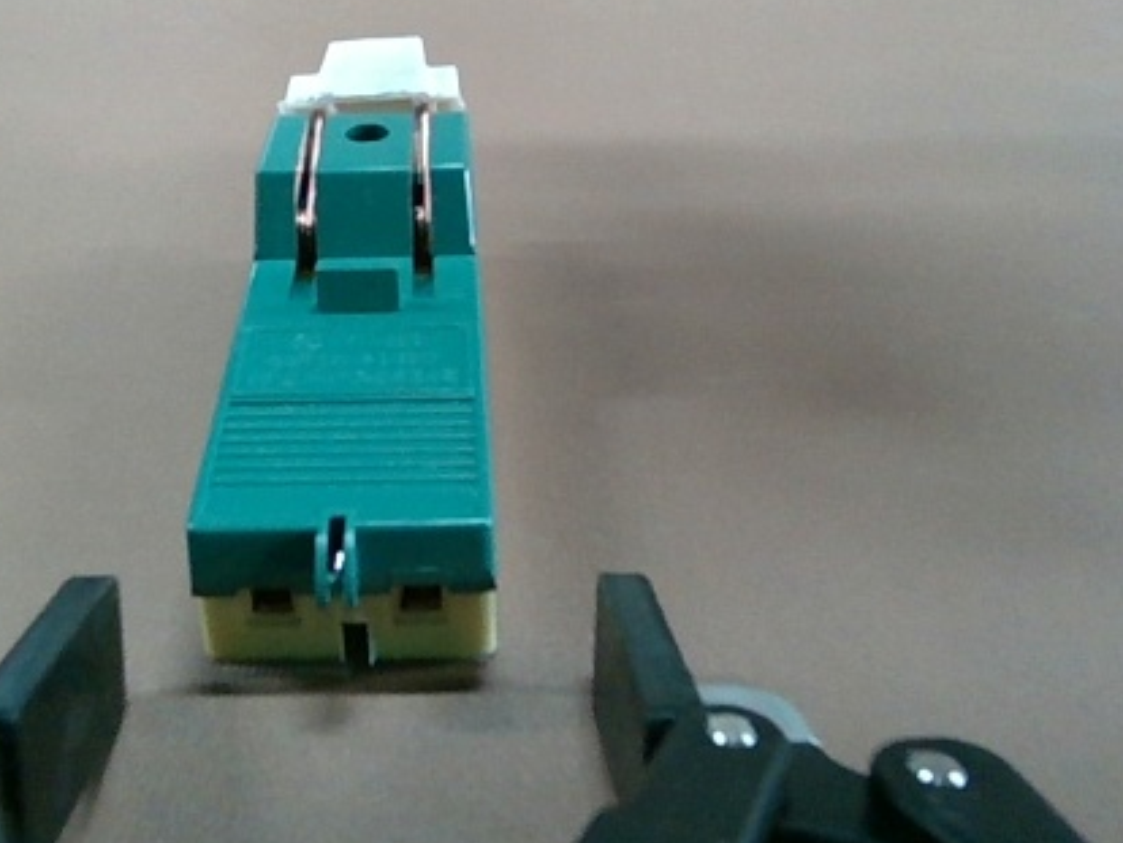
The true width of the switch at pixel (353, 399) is 0.04 m.
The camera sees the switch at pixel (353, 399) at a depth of 0.17 m.
